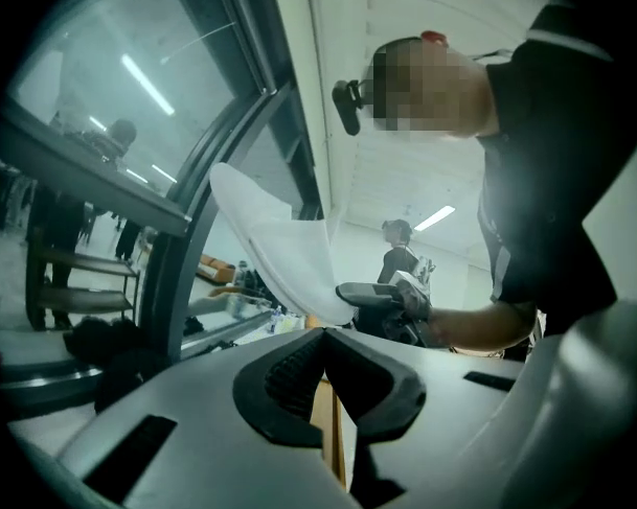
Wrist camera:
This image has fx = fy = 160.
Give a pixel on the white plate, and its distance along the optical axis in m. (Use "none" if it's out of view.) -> none
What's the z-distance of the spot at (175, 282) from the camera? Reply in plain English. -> 0.46 m, roughly.
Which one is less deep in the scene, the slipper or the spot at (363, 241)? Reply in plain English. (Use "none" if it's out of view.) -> The slipper, it seems.
